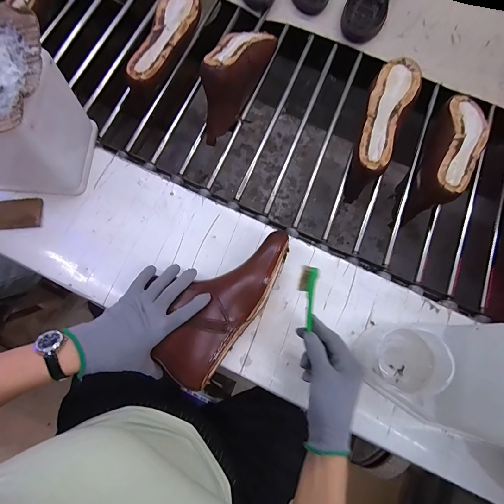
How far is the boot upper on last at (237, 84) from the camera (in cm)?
57.7
